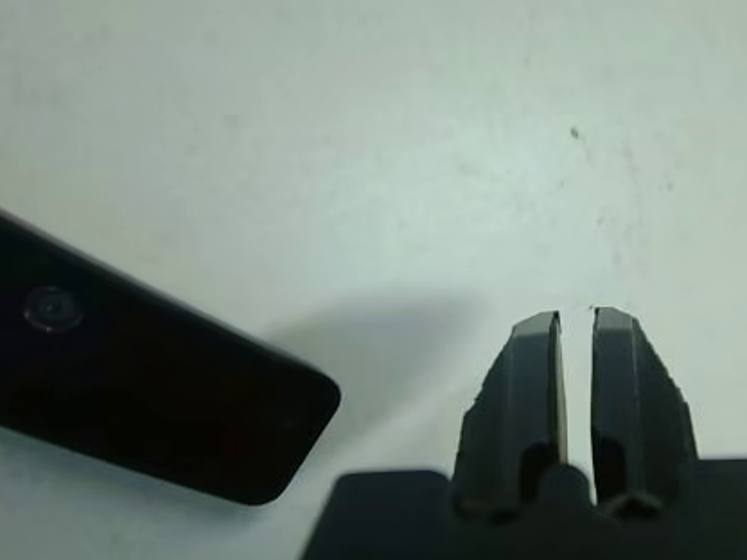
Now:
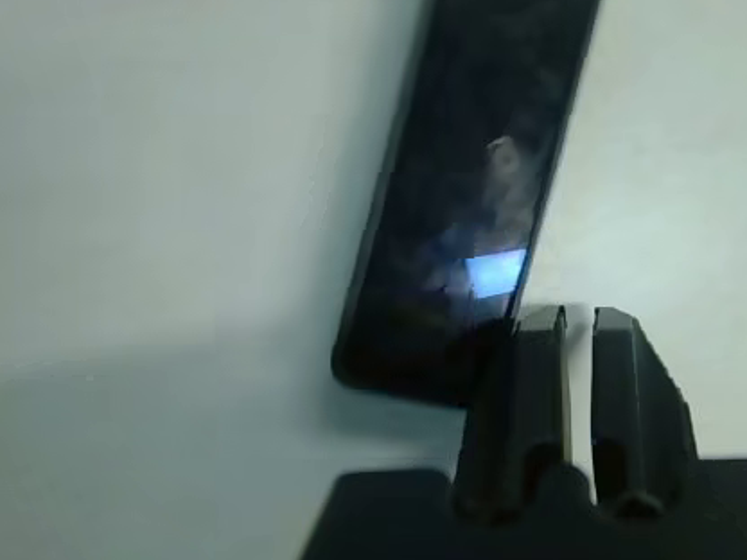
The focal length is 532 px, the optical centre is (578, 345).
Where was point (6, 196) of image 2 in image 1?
out of view
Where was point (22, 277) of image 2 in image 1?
out of view
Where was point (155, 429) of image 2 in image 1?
out of view
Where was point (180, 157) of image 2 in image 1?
out of view
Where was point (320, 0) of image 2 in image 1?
out of view
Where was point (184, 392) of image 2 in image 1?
out of view
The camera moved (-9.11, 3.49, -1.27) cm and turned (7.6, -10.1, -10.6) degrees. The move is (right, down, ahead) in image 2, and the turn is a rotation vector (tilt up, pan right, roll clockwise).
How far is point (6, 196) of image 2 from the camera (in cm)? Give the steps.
Same point in image 1: out of view, so can't triangulate
Depth ~ 7.6 cm
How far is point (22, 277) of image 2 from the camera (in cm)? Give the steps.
Same point in image 1: out of view, so can't triangulate
Depth ~ 7.9 cm
